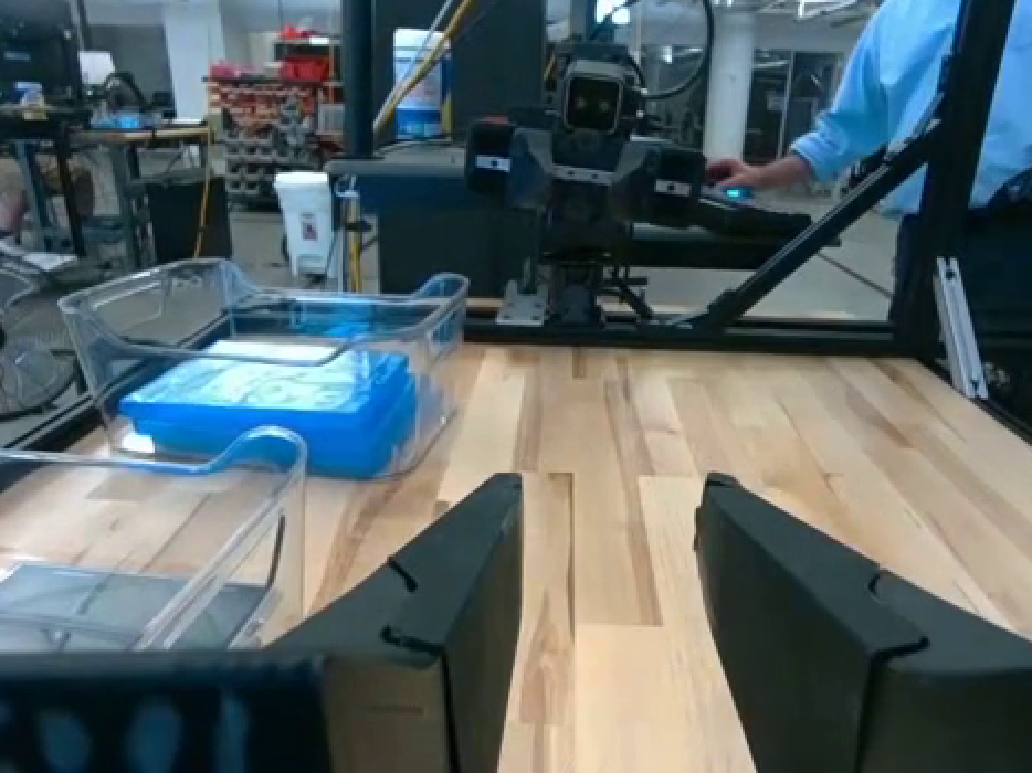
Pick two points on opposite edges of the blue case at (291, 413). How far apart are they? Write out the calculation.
Actual span ≈ 17.9 cm
Opposite edges: (122, 413), (416, 413)
Span in the image = 416 - 122 = 294 px
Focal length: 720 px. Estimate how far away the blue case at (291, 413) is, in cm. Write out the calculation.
Distance from the camera = focal length × actual span / span in the image = 720 × 17.9 / 294 = 43.8 cm
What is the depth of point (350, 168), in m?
1.007
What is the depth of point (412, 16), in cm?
132.8
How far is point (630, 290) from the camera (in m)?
0.736
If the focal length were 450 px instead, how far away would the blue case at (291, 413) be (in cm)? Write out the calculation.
Distance from the camera = focal length × actual span / span in the image = 450 × 17.9 / 294 = 27.4 cm
